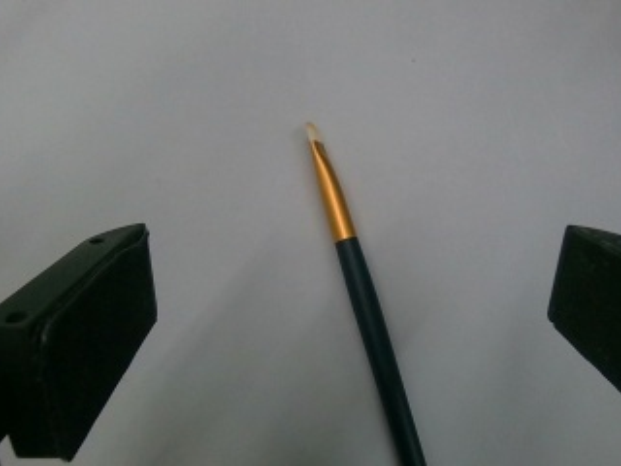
**Any idea how far the spot at <111, 331> is from the brush at <354, 282>?
A. 64.6cm
B. 31.2cm
C. 7.3cm
D. 15.1cm**
C

**Camera distance of the brush at <354, 282>?
A. 6.4cm
B. 12.8cm**
B

**Estimate the distance from the camera to the spot at <330, 435>.
A. 20.5cm
B. 35.0cm
C. 12.1cm
D. 7.1cm**
C

**As seen in the photo, which lies farther from the camera: the spot at <513, 445> or the spot at <231, 20>?
A. the spot at <231, 20>
B. the spot at <513, 445>**
A

**The spot at <365, 311> is it farther from camera than the spot at <420, 134>?
A. No
B. Yes**
A

